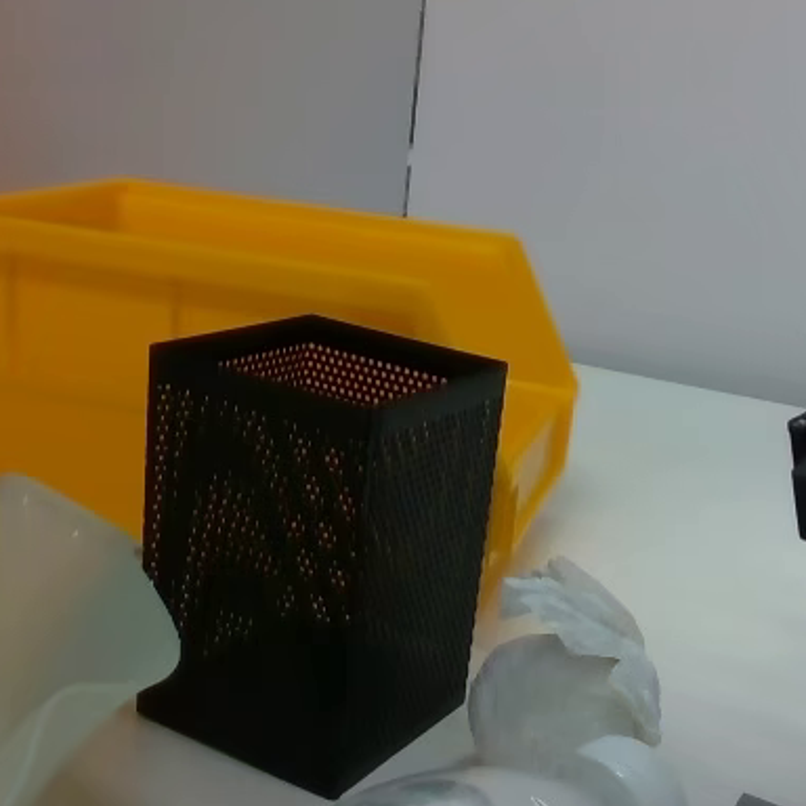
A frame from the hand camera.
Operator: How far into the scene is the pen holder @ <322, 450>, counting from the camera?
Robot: 30.4 cm
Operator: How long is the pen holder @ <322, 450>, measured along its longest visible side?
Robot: 13.5 cm
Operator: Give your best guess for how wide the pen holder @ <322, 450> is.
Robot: 9.5 cm
